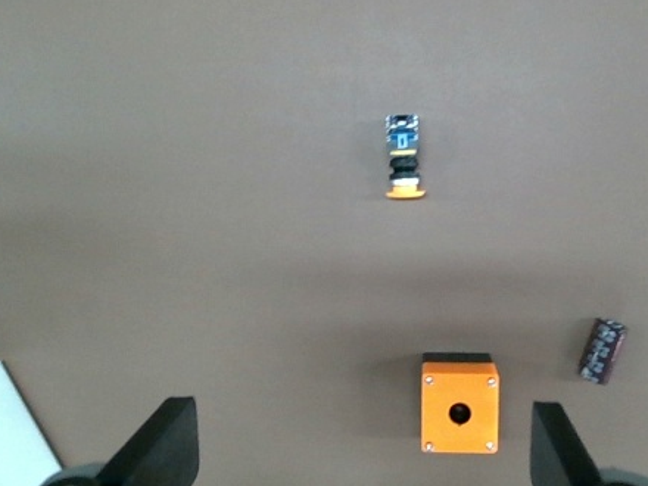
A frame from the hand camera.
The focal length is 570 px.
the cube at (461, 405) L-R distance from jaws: right 67mm
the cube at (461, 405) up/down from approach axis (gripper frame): down 173mm
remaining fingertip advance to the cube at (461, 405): 364mm
